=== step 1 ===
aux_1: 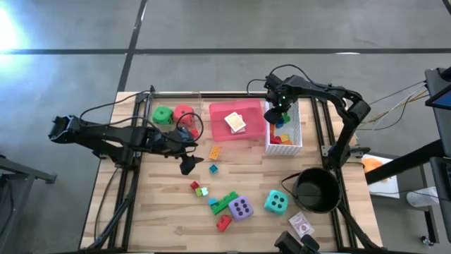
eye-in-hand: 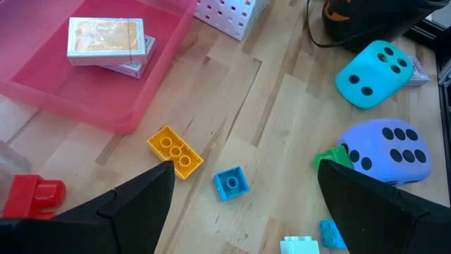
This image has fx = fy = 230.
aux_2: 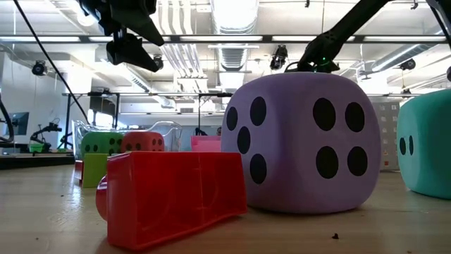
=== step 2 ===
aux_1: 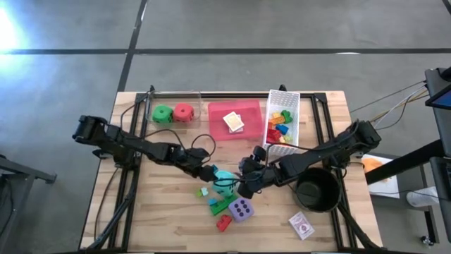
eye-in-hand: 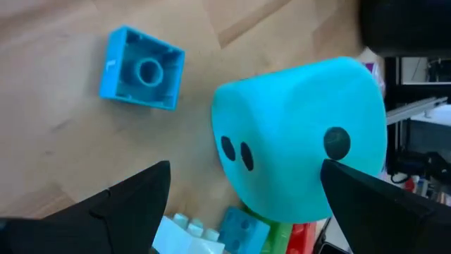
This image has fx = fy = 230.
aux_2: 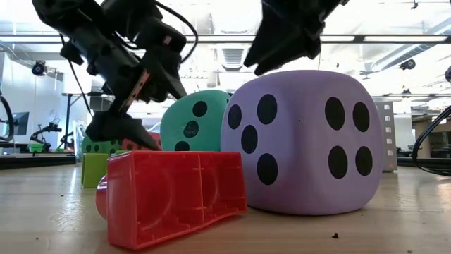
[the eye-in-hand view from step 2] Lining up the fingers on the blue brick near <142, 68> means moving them 5.0 cm to the left and 4.6 cm up.
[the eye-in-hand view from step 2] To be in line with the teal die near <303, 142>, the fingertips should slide 2.5 cm to the right.
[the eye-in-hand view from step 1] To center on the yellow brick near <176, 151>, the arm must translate left.
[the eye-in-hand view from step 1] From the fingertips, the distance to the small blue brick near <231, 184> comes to 17.6 cm.
